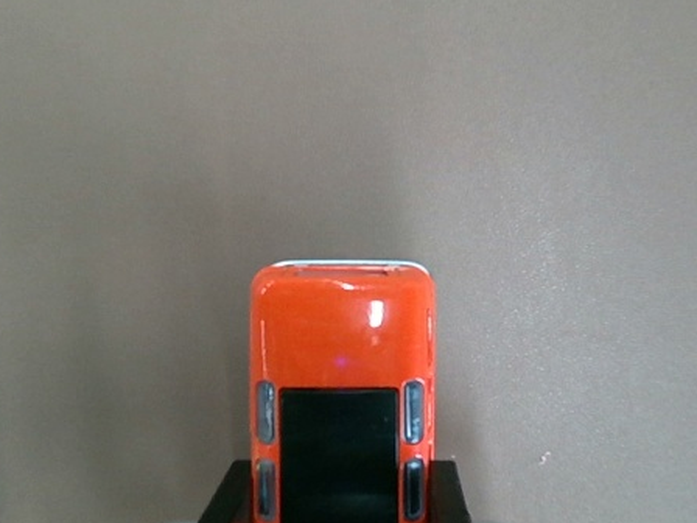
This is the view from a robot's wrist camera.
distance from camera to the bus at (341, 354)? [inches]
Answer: 5.3
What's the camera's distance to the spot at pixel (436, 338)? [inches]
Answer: 7.4
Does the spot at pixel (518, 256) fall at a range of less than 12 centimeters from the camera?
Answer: no
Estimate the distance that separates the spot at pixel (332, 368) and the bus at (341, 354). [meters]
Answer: 0.004
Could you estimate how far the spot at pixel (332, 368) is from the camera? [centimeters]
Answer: 13.5
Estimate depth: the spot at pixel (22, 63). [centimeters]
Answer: 20.5
